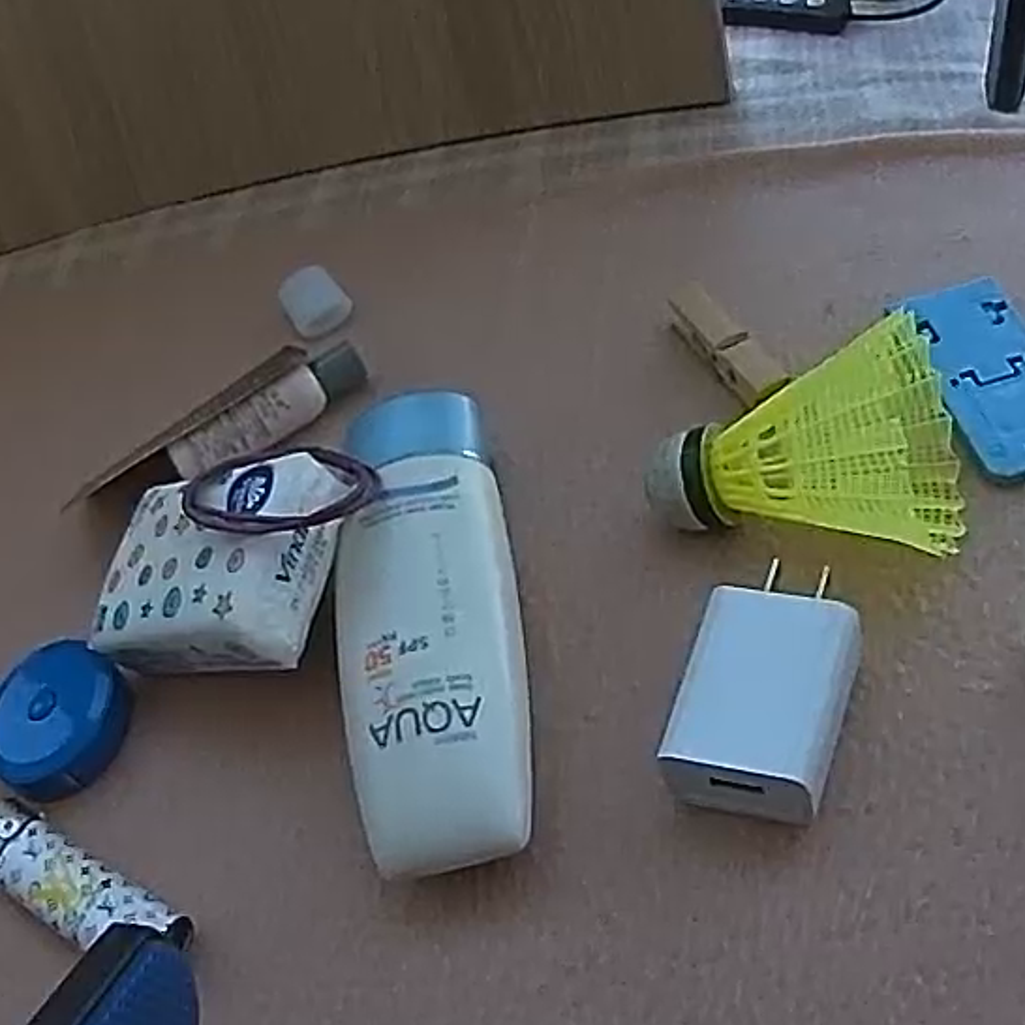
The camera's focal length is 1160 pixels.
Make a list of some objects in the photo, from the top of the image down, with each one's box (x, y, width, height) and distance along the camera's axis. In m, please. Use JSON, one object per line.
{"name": "wooden clothespin", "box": [668, 283, 124, 126], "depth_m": 0.325}
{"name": "yellow shuttlecock", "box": [644, 310, 321, 246], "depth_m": 0.258}
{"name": "blue round cap", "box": [345, 390, 145, 79], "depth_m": 0.316}
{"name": "white sunscreen bottle", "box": [336, 392, 197, 487], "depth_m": 0.266}
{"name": "white tissue pack", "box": [88, 449, 256, 227], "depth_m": 0.286}
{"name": "white power adapter", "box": [657, 565, 205, 259], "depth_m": 0.246}

